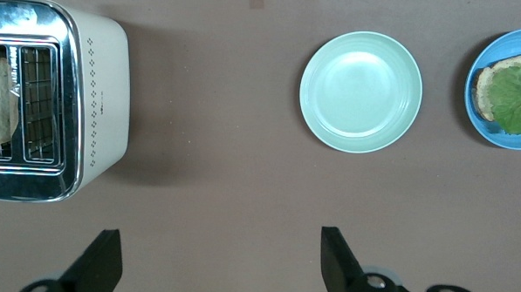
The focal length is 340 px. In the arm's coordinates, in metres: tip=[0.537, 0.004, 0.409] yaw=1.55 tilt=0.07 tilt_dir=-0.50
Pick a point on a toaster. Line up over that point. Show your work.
Toaster: pixel (65, 54)
Going straight down, the gripper lands at: (246, 108)
Offset right in the picture ~ -0.203 m
Offset up in the picture ~ 0.093 m
Picture right, in the arm's axes = (cos(yaw), sin(yaw)) = (cos(1.55), sin(1.55)) = (0.021, 1.000)
Picture up, in the arm's axes = (-sin(yaw), cos(yaw)) = (-1.000, 0.021)
Move = offset right * picture right + offset up * picture up = -0.203 * (0.021, 1.000) + 0.093 * (-1.000, 0.021) = (-0.097, -0.201) m
Goal = tip + move = (0.537, 0.004) + (-0.097, -0.201) = (0.440, -0.197) m
Distance to move = sqrt((-0.097)**2 + (-0.201)**2) = 0.223 m
Lined up to begin with (within 0.02 m)? 0.223 >= 0.02, so no
